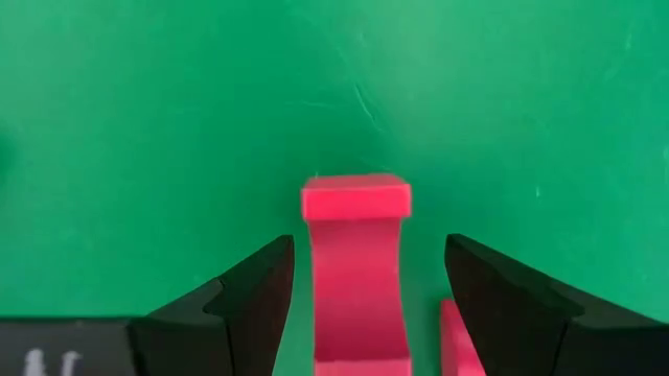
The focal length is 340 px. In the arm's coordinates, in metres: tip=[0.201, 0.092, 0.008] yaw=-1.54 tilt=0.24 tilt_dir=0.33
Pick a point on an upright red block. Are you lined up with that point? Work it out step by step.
Upright red block: at (355, 226)
Spot straight below the gripper: (368, 247)
Offset right in the image ≈ -0.004 m
Offset up in the image ≈ 0.013 m
Image right, in the arm's axes = (cos(yaw), sin(yaw)) = (cos(-1.54), sin(-1.54)) = (0.031, -1.000)
Image up, in the arm's axes = (-sin(yaw), cos(yaw)) = (1.000, 0.031)
Move = offset right * image right + offset up * image up = -0.004 * (0.031, -1.000) + 0.013 * (1.000, 0.031) = (0.013, 0.004) m
Target = tip + move = (0.201, 0.092) + (0.013, 0.004) = (0.214, 0.096) m
Length of the move = sqrt(0.013^2 + 0.004^2) = 0.014 m
Lined up (within 0.02 m)? 0.014 < 0.02, so yes
